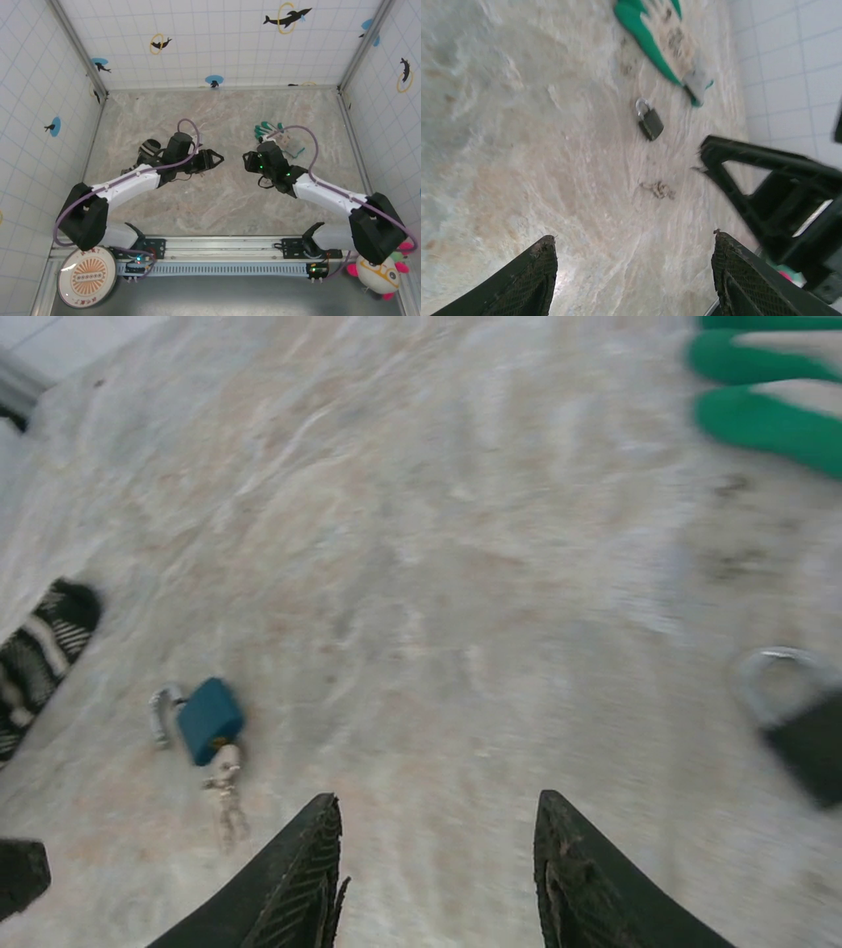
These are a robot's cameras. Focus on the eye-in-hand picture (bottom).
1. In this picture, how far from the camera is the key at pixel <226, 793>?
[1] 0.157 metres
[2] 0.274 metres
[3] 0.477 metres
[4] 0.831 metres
[2]
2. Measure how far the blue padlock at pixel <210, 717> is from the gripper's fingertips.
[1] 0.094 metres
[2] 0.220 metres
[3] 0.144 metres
[2]
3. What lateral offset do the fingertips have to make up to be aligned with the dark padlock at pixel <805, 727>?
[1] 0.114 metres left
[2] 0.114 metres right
[2]
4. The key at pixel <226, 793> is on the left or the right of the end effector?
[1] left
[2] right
[1]
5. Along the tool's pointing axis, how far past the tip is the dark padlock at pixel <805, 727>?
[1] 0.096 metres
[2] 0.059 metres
[2]
